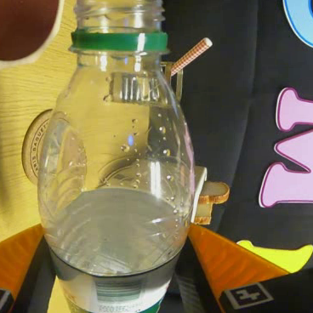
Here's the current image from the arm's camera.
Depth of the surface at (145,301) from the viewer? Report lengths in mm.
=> 123 mm
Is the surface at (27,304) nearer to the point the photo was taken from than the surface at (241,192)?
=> yes
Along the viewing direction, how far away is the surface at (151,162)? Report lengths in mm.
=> 96 mm
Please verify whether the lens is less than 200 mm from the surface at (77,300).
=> yes
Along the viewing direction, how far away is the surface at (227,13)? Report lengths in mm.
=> 596 mm
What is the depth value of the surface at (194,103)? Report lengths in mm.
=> 687 mm
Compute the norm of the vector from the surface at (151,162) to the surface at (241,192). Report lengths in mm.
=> 681 mm
